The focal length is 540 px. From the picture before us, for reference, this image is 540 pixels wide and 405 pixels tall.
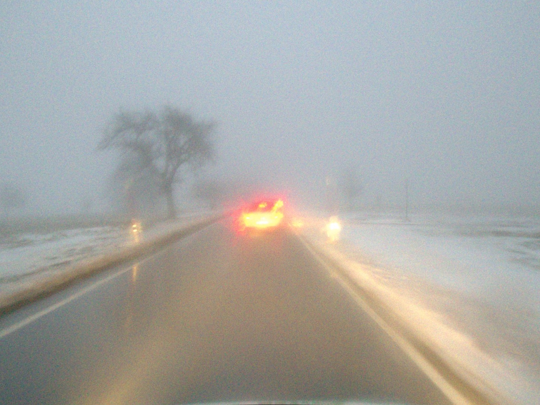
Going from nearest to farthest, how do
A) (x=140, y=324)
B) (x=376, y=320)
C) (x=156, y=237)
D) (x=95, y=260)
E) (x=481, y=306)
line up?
(x=376, y=320), (x=481, y=306), (x=95, y=260), (x=140, y=324), (x=156, y=237)

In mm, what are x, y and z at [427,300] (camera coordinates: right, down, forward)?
(2342, 1389, 8118)

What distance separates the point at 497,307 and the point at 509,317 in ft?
2.38

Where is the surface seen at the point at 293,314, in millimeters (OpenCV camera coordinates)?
(324, 1451, 7451)

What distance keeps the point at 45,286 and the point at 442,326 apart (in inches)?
248

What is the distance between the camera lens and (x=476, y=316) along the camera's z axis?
7.30m

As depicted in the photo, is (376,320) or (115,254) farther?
(115,254)

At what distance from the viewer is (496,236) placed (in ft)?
72.2

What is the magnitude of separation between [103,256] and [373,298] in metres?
7.71

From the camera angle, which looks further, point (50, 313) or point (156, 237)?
point (156, 237)

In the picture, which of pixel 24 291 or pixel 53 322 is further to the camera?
pixel 24 291

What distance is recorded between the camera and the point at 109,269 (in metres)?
12.0

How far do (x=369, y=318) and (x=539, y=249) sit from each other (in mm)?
11655

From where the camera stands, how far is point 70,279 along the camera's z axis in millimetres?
10165

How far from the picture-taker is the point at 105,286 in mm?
9732

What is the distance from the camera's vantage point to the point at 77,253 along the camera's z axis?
15.9 metres

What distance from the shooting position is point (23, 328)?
6.55 meters

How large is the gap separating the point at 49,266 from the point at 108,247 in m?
4.81

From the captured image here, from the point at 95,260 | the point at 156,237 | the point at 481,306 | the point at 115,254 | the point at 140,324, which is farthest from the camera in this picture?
the point at 156,237

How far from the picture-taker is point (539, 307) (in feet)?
26.5

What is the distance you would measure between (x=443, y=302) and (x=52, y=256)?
35.7 feet

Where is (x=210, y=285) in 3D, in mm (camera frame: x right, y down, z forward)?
(-1079, 1425, 9832)

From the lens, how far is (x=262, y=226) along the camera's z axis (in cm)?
2396
